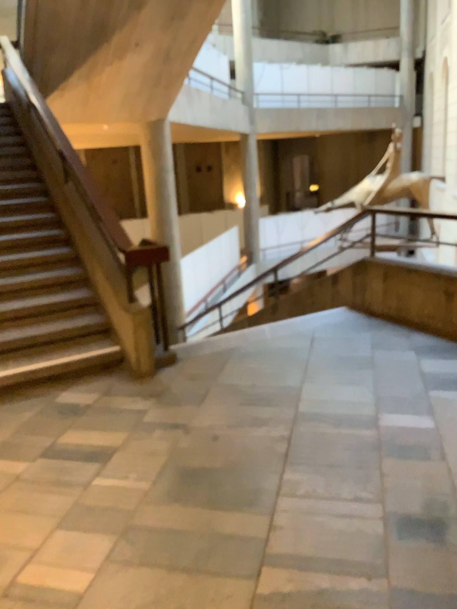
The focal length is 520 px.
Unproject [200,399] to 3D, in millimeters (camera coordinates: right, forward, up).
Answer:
(-178, 3334, -659)

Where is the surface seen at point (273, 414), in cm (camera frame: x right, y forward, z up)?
(28, 307, -69)

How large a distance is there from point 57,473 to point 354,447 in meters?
1.53

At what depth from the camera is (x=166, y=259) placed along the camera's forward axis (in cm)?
373

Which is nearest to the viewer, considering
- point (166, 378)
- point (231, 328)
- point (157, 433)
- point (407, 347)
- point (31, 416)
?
point (157, 433)

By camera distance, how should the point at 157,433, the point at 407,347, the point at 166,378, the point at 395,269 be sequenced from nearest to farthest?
the point at 157,433, the point at 166,378, the point at 407,347, the point at 395,269

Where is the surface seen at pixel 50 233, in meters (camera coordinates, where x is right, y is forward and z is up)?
(-1.65, 4.80, 0.60)

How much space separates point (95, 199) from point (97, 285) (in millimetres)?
746

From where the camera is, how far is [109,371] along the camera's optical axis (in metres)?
3.87

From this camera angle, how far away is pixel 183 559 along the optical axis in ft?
6.56

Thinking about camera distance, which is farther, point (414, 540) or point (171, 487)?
point (171, 487)

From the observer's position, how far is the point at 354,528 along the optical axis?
6.88 feet

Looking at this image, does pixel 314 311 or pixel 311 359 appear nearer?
pixel 311 359

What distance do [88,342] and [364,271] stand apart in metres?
2.58

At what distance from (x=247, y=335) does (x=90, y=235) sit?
157 centimetres

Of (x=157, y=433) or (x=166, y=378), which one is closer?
(x=157, y=433)

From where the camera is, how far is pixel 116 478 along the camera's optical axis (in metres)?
2.55

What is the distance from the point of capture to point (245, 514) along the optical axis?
224 centimetres

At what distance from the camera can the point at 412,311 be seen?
428 centimetres

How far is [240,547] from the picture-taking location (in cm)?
204

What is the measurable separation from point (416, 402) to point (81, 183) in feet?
9.83

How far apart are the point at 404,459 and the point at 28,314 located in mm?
3094

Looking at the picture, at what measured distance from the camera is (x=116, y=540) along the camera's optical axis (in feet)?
6.96
